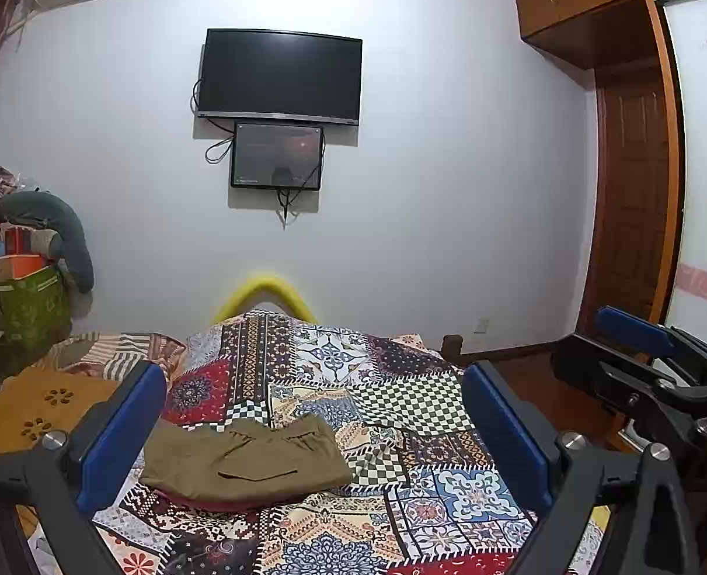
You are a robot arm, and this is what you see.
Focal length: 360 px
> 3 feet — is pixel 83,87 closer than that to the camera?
no
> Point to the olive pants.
246,456
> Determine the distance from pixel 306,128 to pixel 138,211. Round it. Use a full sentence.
Pixel 306,128 and pixel 138,211 are 3 feet apart.
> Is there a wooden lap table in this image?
no
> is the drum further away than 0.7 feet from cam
I don't see the drum anywhere in the frame.
